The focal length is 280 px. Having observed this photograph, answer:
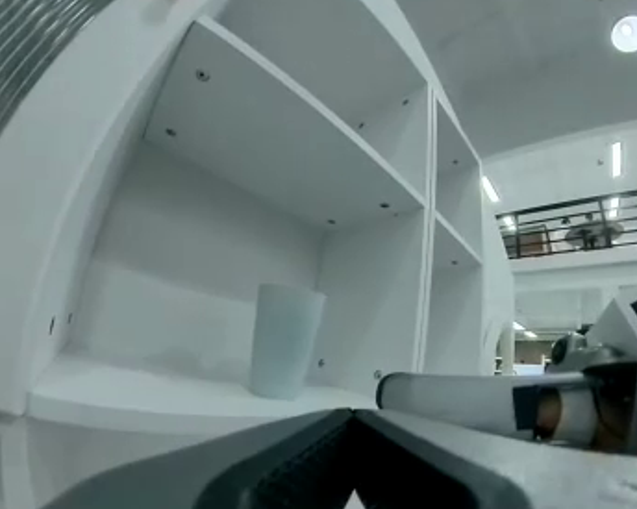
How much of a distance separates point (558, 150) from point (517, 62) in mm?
1845

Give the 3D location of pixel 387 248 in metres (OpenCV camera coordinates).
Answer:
(0.115, -0.010, 0.455)

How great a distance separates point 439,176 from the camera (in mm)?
763

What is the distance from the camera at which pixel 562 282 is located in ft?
9.707

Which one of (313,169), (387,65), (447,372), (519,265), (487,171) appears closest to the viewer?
(313,169)

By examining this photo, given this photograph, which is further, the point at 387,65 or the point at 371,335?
the point at 387,65

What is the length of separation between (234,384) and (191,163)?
1.107ft

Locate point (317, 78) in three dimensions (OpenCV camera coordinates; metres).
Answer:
(-0.008, -0.394, 0.573)

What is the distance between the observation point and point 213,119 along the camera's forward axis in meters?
0.324

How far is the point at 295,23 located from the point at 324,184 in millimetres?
344

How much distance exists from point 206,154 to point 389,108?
419 mm

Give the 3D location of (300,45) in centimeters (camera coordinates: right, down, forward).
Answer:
(-4.4, -42.7, 50.1)

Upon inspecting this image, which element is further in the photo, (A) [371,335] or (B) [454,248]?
(B) [454,248]

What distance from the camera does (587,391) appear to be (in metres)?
0.082

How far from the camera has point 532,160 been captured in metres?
4.090

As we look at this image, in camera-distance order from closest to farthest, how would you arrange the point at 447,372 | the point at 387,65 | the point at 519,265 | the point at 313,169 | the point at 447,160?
1. the point at 313,169
2. the point at 387,65
3. the point at 447,372
4. the point at 447,160
5. the point at 519,265

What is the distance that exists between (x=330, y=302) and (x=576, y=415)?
44.3 cm

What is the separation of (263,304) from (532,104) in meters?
5.140

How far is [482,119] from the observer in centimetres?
387.9

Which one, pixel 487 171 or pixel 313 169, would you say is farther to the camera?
pixel 487 171

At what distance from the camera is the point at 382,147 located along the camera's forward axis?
557 millimetres

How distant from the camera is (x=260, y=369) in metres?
0.288

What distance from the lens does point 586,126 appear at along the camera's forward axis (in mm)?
2968
